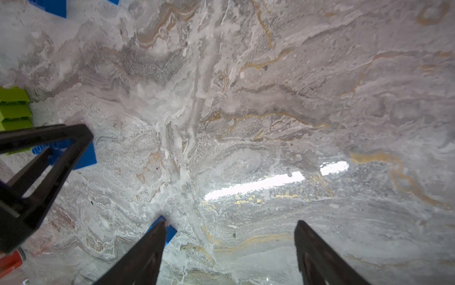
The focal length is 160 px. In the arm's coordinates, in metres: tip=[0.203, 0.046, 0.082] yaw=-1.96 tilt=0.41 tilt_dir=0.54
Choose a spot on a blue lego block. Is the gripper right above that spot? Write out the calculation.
Blue lego block: pixel (171, 230)
Going straight down, the gripper lands at: (252, 175)
Offset right in the image ≈ -0.111 m
Offset up in the image ≈ -0.095 m
Image right, in the arm's axes = (cos(yaw), sin(yaw)) = (cos(-1.96), sin(-1.96)) = (-0.379, -0.925)
Image up, in the arm's axes = (-sin(yaw), cos(yaw)) = (0.925, -0.379)
Move = offset right × image right + offset up × image up = -0.111 × (-0.379, -0.925) + (-0.095) × (0.925, -0.379) = (-0.046, 0.139) m
New position = tip + move = (0.203, 0.046) + (-0.046, 0.139) = (0.157, 0.185) m
Length of the move = √((-0.046)² + 0.139²) = 0.146 m
Lined up (within 0.02 m)? 0.146 ≥ 0.02, so no
